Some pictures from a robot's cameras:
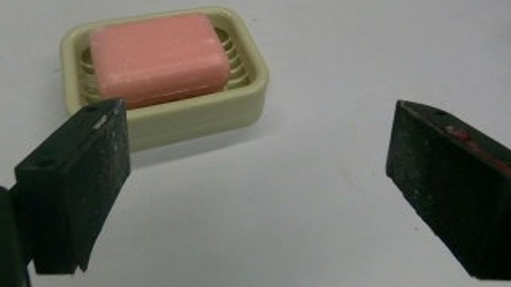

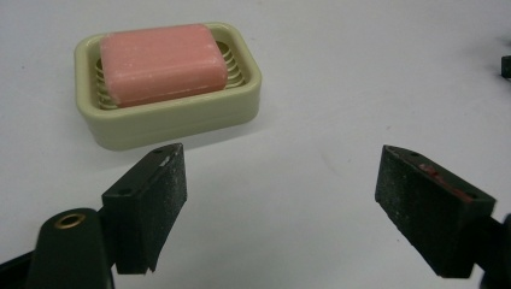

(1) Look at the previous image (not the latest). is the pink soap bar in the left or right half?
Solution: left
